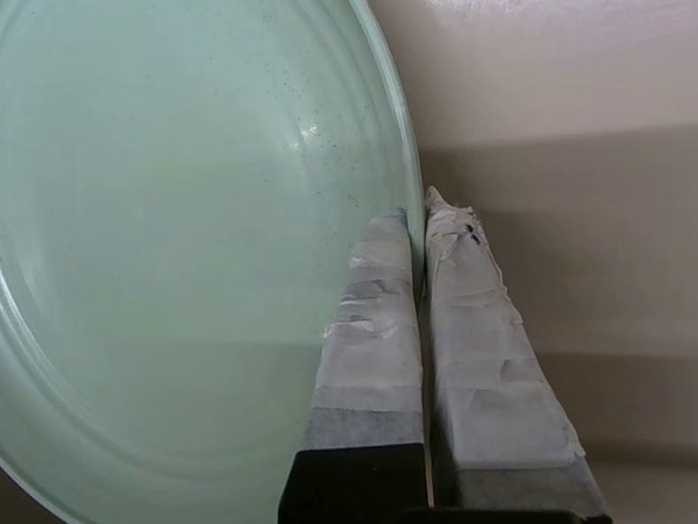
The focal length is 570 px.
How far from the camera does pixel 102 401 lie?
207 mm

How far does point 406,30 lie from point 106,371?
15.3 centimetres

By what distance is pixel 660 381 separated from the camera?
0.143 meters

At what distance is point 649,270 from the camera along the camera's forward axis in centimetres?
13.6

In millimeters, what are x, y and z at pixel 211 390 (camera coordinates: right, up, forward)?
(-46, -43, 193)

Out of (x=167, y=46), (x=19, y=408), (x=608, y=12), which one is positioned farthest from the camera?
(x=19, y=408)

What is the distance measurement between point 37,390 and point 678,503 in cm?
21.1

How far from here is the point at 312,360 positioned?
0.176 metres

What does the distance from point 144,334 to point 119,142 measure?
0.211ft

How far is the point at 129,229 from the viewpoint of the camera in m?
0.190

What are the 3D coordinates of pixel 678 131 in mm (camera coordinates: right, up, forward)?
(73, 29, 125)

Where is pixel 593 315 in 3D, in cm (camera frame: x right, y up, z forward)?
(6.2, -1.4, 14.4)

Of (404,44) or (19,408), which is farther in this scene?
(19,408)

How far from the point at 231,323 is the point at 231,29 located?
87 millimetres

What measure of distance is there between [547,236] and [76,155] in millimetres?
148

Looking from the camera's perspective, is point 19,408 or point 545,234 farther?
point 19,408

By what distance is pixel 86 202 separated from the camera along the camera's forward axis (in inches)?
7.59

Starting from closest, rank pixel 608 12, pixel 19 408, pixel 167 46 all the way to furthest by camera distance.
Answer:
1. pixel 608 12
2. pixel 167 46
3. pixel 19 408

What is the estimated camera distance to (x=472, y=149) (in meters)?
0.143

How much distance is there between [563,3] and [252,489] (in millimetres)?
164

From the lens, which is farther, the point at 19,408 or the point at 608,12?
the point at 19,408

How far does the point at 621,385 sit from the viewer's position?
0.482ft

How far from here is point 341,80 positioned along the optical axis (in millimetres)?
147
